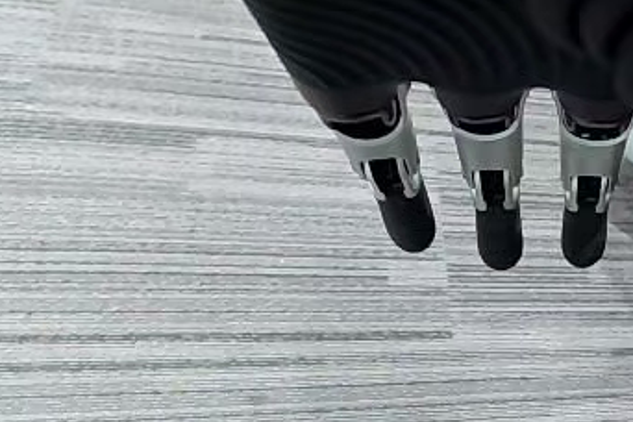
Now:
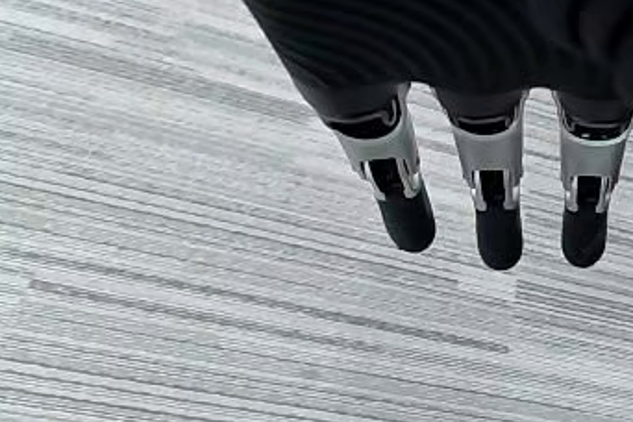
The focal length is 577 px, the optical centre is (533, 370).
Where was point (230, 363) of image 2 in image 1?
[172, 405]
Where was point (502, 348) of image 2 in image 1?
[446, 334]
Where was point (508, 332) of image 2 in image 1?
[448, 317]
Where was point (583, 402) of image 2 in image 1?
[536, 369]
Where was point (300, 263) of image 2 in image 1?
[222, 291]
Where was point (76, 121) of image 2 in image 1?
out of view
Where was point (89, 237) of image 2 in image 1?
out of view
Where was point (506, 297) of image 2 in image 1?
[439, 283]
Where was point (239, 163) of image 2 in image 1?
[134, 200]
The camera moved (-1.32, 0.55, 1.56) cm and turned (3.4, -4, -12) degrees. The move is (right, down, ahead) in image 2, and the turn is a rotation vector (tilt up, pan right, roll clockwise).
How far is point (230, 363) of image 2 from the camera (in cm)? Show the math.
Match in image 1: (172, 405)
Lens distortion: small
Corrected for the turn = (172, 405) rotated by (-3.4, 4, 12) degrees = (222, 368)
Disparity in x = 222 − 230 = -8 px, too small to triangulate
Depth ≈ 58.5 cm
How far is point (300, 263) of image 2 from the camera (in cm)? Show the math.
Match in image 1: (222, 291)
Lens distortion: small
Corrected for the turn = (222, 291) rotated by (-3.4, 4, 12) degrees = (293, 271)
Disparity in y = 271 − 263 = 8 px, too small to triangulate
Depth ≈ 64.6 cm
